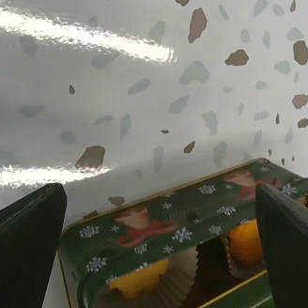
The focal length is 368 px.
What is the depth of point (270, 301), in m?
0.217
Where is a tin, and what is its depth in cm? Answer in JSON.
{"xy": [173, 216], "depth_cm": 21.4}
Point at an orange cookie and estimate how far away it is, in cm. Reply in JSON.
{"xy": [247, 242], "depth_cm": 25.3}
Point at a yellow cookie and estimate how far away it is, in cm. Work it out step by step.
Pixel: (140, 280)
Opposite edges: (119, 291), (169, 270)
Apparent size = sqrt((169 - 119)**2 + (291 - 270)**2) = 54 px
Physical size ~ 3.3 cm
Distance = focal length * physical size / apparent size = 368 * 3.3 / 54 = 22.5 cm
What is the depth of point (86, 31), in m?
0.187
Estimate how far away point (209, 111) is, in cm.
24.4
